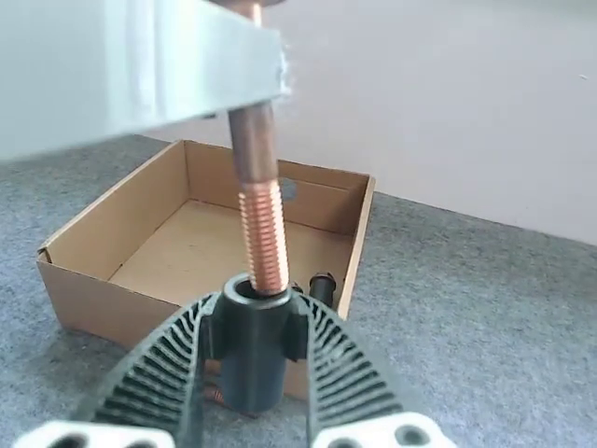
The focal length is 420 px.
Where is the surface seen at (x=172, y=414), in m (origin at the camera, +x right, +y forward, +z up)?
(-0.025, 0.081, -0.036)

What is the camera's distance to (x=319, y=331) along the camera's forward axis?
0.105 meters

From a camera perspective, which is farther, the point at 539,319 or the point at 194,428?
the point at 539,319

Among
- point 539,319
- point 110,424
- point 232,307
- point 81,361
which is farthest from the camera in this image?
point 539,319

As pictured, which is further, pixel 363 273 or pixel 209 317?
pixel 363 273

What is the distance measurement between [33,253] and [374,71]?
1.117 ft

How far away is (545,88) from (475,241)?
14.3 cm

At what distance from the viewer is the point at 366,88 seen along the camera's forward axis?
1.338ft

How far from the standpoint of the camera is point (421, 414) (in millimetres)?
80

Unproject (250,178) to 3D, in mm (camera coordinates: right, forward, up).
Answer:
(-12, 96, 10)

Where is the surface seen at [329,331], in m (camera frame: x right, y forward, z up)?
(0.006, 0.105, -0.027)

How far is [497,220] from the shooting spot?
1.415ft

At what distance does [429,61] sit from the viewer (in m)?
0.376

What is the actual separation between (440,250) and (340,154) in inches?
5.92

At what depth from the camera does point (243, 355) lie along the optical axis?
11.2 cm

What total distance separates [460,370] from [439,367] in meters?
0.013

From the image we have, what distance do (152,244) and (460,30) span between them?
0.319 metres

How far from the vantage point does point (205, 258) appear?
0.360 metres

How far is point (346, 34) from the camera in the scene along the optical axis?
0.388 m

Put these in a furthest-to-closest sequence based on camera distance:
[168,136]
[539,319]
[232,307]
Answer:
[168,136] > [539,319] > [232,307]

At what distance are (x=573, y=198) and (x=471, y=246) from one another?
11.0cm

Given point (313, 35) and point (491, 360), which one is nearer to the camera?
point (491, 360)

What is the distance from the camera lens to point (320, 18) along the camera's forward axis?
1.274ft
